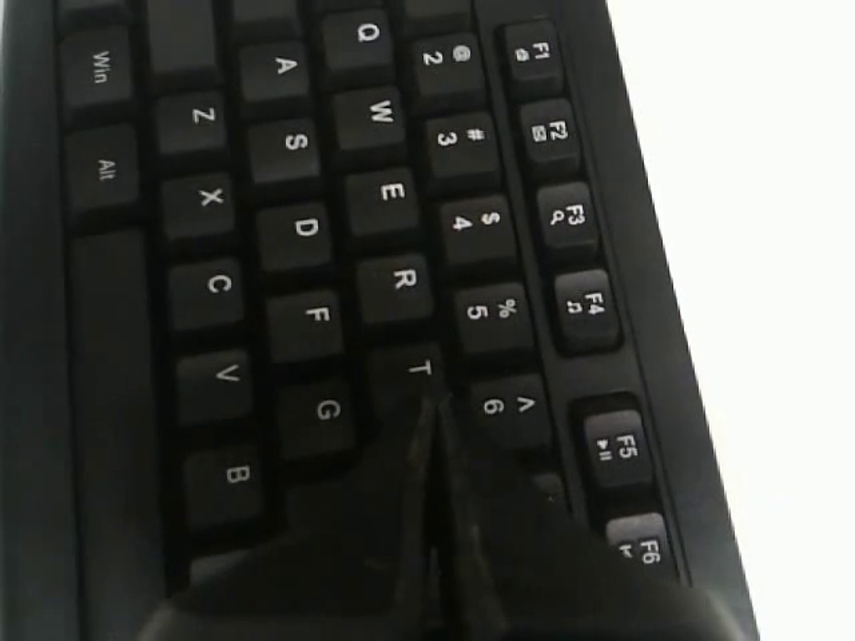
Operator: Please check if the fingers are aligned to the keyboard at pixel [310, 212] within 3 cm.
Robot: Nope.
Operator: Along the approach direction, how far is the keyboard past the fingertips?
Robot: 3.7 cm.
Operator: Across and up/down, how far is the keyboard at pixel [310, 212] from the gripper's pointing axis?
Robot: 2.6 cm to the left, 4.1 cm up.
